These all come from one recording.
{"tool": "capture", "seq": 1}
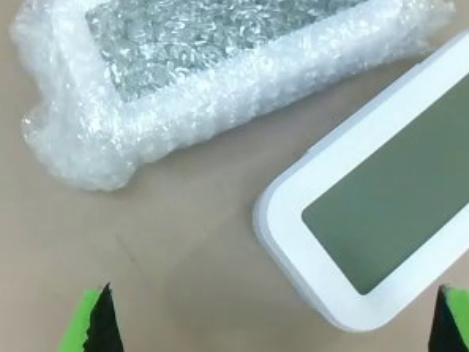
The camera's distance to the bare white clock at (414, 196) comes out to 215 mm.
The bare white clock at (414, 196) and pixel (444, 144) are 25 mm apart.
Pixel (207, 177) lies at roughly 256 mm from the camera.
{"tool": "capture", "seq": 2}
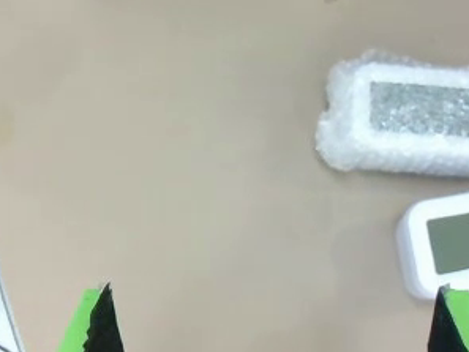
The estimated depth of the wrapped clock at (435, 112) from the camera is 408 mm.
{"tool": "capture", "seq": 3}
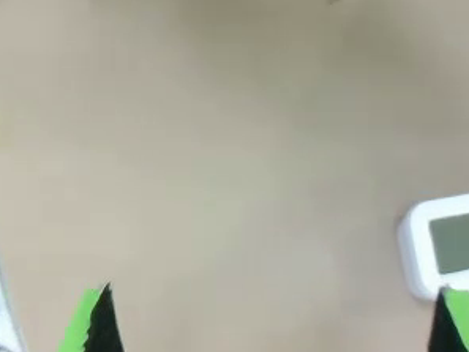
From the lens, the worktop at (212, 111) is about 475 mm away.
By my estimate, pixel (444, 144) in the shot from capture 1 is 219 mm from the camera.
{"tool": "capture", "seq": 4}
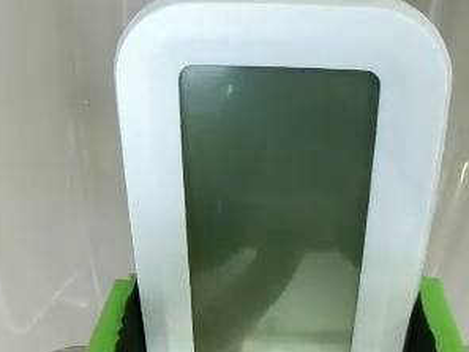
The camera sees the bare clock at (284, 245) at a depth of 118 mm.
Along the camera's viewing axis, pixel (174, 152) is 110 mm out.
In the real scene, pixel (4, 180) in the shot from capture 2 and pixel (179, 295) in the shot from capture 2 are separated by 183 mm, point to point.
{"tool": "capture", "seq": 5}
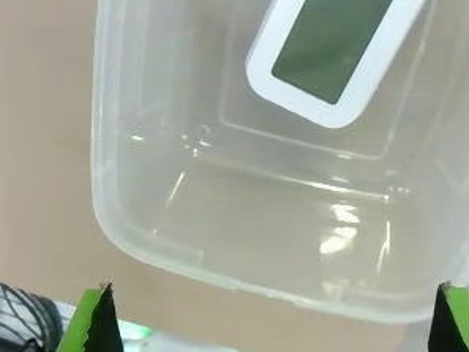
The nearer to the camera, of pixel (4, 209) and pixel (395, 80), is pixel (395, 80).
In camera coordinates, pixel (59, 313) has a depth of 722 mm.
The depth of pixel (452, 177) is 333 mm.
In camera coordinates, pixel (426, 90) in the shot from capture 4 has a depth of 98 mm.
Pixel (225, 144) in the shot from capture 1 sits 258 mm from the camera.
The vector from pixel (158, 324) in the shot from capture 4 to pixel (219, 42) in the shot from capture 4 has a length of 69 mm.
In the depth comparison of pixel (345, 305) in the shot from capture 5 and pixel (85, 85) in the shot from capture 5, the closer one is pixel (345, 305) in the shot from capture 5.
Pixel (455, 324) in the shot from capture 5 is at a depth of 117 mm.
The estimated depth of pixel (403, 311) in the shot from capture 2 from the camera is 421 mm.
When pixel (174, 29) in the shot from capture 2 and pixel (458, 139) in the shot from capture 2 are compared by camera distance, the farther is pixel (174, 29) in the shot from capture 2.
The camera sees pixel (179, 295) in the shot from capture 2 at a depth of 435 mm.
